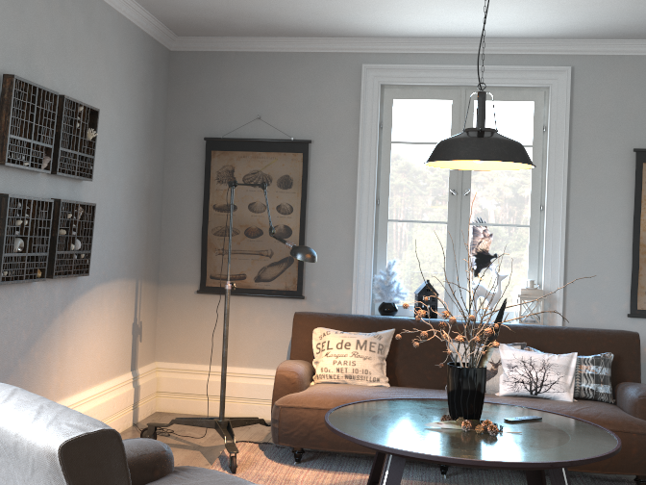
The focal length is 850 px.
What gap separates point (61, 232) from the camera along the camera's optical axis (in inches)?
173

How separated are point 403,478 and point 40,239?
2321 millimetres

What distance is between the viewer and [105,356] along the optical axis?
17.3ft

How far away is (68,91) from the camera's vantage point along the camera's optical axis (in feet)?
15.0

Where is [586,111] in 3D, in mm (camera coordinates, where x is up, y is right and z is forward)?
(901, 1808, 5873)

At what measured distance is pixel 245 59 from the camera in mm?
6183

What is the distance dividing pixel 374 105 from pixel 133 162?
1741 millimetres

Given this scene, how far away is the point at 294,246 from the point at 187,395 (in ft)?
6.73

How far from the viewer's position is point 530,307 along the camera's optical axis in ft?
18.9

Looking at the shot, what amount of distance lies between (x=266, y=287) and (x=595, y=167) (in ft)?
7.96

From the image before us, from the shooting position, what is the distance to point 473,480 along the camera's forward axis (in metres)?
4.76

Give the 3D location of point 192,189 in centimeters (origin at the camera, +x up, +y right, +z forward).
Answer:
(39, -96, 623)

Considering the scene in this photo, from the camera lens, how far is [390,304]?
5.89 meters

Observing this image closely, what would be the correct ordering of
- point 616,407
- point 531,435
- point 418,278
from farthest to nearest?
1. point 418,278
2. point 616,407
3. point 531,435

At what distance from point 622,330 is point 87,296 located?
3245 mm

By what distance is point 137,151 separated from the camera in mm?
5681

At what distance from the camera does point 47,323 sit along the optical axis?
4.45 m

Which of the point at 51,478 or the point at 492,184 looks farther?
the point at 492,184

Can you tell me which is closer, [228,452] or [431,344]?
[228,452]

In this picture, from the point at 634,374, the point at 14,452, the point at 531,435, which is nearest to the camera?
the point at 14,452

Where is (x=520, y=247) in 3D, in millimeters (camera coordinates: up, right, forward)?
(-35, 1373, 5973)

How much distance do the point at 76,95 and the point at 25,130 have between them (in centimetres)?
73

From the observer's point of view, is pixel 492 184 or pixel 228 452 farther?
pixel 492 184
